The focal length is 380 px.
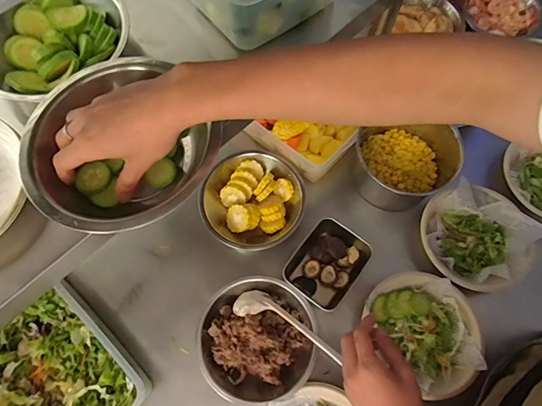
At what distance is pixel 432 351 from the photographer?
624 millimetres

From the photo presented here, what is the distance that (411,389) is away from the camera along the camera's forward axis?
434mm

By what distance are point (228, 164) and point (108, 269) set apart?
0.280 m

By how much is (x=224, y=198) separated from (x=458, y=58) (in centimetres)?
48.8

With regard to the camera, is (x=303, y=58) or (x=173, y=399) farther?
(x=173, y=399)

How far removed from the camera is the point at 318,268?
669 mm

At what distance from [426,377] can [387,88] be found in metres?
0.492

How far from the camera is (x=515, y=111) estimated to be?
27.3cm

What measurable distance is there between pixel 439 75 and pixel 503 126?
61 millimetres

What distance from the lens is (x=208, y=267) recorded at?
0.744 m

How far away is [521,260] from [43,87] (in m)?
0.753

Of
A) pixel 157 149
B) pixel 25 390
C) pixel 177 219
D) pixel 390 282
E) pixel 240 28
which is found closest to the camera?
pixel 157 149

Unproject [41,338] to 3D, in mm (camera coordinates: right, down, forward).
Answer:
(-337, 199, 563)

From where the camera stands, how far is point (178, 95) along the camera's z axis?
31.6 cm

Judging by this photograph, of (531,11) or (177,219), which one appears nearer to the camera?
(177,219)

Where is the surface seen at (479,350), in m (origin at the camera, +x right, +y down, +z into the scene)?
(0.320, 0.226, 0.599)

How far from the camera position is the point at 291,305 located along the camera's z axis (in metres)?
0.637

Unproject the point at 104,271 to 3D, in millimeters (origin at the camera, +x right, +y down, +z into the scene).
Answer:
(-282, 117, 649)

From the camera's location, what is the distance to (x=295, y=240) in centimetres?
79.2

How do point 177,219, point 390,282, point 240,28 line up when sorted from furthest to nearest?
point 177,219
point 390,282
point 240,28

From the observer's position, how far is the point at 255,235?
707 mm

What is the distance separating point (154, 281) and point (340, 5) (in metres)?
0.541

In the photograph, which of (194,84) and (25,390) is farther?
(25,390)
